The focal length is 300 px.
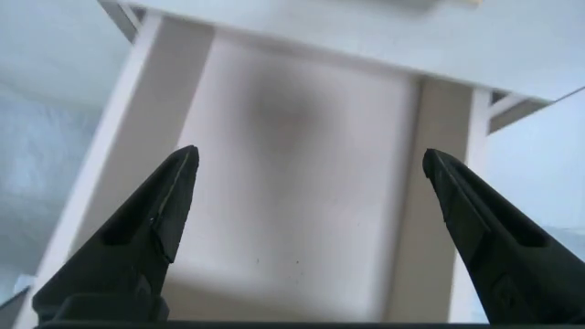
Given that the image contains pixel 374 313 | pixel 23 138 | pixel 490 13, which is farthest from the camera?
pixel 23 138

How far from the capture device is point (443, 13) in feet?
0.69

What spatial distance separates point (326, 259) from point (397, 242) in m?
0.09

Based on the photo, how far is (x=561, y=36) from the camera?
0.21 metres

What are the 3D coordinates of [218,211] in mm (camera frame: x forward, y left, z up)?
(386, 94, -62)

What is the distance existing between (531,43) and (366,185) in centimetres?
21.6

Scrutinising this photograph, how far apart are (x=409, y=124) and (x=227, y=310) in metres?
0.33

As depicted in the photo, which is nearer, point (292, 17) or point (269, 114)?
point (292, 17)

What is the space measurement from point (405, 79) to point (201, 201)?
1.018 ft

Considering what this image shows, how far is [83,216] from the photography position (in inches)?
10.04

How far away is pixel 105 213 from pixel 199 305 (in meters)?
0.17

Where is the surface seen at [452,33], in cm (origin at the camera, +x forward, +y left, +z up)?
(22.3, -12.1, 9.7)

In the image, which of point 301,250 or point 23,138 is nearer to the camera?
point 301,250

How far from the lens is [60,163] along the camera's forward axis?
2.452 ft

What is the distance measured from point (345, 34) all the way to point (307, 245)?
0.25 meters

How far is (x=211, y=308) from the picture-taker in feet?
1.22

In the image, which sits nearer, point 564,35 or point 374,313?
point 564,35

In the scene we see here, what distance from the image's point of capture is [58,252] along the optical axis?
0.25 m

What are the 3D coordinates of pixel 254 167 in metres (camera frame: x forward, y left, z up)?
(0.392, 0.047, -0.006)

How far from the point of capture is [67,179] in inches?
29.13

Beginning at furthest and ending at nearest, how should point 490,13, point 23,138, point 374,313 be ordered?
point 23,138 > point 374,313 > point 490,13

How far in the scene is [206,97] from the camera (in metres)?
0.41

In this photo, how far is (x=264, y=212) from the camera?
383 mm
